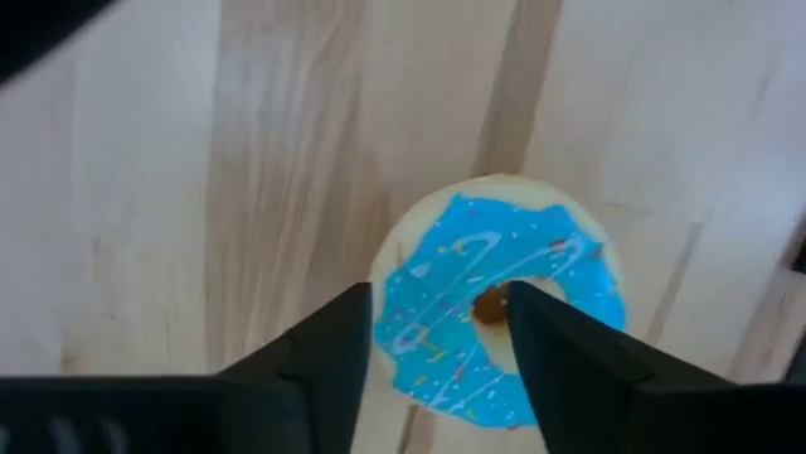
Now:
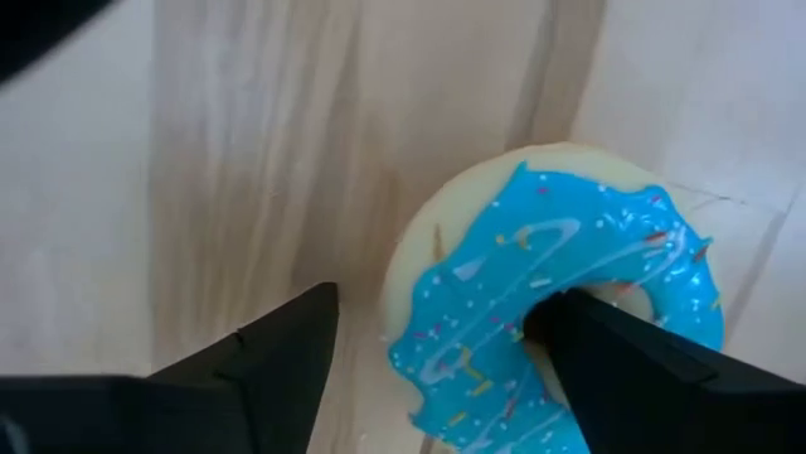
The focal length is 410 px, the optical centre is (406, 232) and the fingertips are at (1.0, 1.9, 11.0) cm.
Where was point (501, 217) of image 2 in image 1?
[442, 233]
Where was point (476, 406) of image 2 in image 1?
[435, 371]
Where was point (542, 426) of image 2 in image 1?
[486, 387]
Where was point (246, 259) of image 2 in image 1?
[275, 256]
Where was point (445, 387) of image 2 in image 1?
[410, 357]
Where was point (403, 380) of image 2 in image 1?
[382, 351]
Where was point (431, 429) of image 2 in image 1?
[404, 388]
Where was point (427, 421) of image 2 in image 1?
[400, 382]
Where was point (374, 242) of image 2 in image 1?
[371, 245]
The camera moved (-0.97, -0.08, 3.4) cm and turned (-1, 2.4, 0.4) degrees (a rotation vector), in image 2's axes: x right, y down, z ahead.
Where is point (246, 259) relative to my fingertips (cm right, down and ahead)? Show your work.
Same point in image 1: (275, 256)
Lens distortion: small
With the camera's turn undone = (275, 256) rotated by (1, -2.4, -0.4) degrees = (256, 250)
Shift in x = 256 − 246 = 10 px
Pixels from centre = 256 − 406 = -150 px
Depth = (focal length × move right − pixels from centre × move ahead) ÷ shift = (410 × (-0.97) − (-150) × 3.4) ÷ 10 = (-397.7 − (-510)) ÷ 10 = 112.3 ÷ 10 = 11.2 cm
Right of the camera = (x − centre x) × depth ÷ focal length = (246 − 406) × 11.2 ÷ 410 = -4.4 cm
Down from the camera = (y − centre y) × depth ÷ focal length = (259 − 232) × 11.2 ÷ 410 = 0.7 cm
Offset = (right, down, depth) − fingertips = (-4.4, 0.7, 11.2) − (1.0, 1.9, 11.0) = (-5.4, -1.2, 0.2) cm
Between the fingers? no
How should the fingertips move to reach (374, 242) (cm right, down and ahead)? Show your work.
Same point in image 1: (371, 245)
Lens distortion: small
With the camera's turn undone = (371, 245) rotated by (1, -2.4, -0.4) degrees = (354, 238)
Shift in x = 354 − 374 = -20 px
Pixels from centre = 354 − 406 = -52 px
Depth = (focal length × move right − pixels from centre × move ahead) ÷ shift = (410 × (-0.97) − (-52) × 3.4) ÷ (-20) = (-397.7 − (-176.8)) ÷ (-20) = -220.9 ÷ (-20) = 11.0 cm
Right of the camera = (x − centre x) × depth ÷ focal length = (374 − 406) × 11.0 ÷ 410 = -0.9 cm
Down from the camera = (y − centre y) × depth ÷ focal length = (242 − 232) × 11.0 ÷ 410 = 0.3 cm
Offset = (right, down, depth) − fingertips = (-0.9, 0.3, 11.0) − (1.0, 1.9, 11.0) = (-1.9, -1.6, 0.0) cm
Between the fingers? maybe
